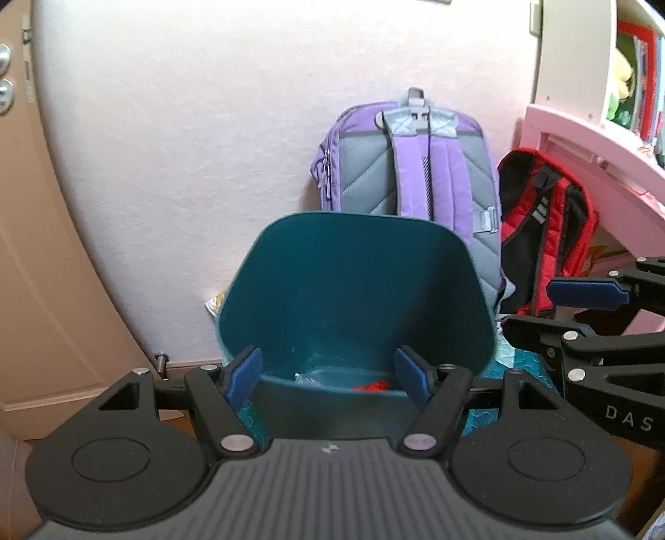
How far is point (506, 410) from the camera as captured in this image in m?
0.067

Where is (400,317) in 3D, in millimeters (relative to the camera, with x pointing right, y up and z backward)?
(102, -57, -432)

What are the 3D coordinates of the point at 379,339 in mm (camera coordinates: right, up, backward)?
(78, -96, -471)

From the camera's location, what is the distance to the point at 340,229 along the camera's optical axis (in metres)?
0.371

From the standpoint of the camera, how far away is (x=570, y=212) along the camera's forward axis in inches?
17.30

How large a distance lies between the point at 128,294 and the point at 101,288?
0.547 ft

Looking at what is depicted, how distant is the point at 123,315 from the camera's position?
701 mm

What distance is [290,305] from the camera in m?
0.413

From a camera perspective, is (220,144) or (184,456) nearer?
(184,456)

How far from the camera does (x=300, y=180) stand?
1.914ft

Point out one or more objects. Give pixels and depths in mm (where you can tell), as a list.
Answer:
- purple backpack (409, 166): 446 mm
- teal bin (353, 286): 422 mm
- pale wrapper (300, 379)
- wrapper scrap (216, 305)

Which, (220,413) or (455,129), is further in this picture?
(455,129)

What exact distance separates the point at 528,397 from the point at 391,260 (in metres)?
0.315

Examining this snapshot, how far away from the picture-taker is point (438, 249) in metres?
0.348

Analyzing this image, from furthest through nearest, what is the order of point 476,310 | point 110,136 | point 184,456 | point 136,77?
point 110,136 > point 136,77 > point 476,310 > point 184,456

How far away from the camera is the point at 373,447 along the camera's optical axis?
58mm

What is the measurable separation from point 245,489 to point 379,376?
0.485 metres

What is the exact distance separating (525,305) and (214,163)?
0.654 m
